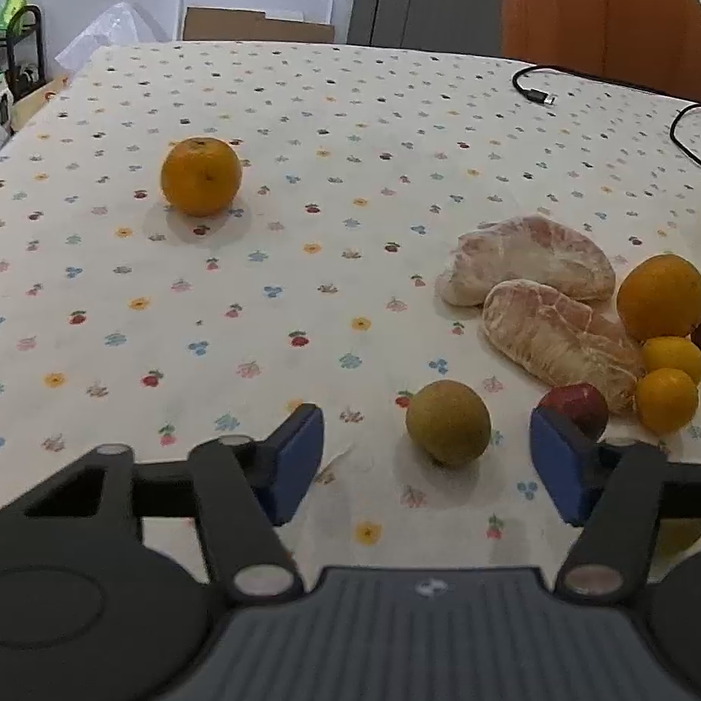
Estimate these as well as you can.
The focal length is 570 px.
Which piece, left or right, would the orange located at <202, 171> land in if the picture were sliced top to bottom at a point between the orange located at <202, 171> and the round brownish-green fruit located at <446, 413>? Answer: left
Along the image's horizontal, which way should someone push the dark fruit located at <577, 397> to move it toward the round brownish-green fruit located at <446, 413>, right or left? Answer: left
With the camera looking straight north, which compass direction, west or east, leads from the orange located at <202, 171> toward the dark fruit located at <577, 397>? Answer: east
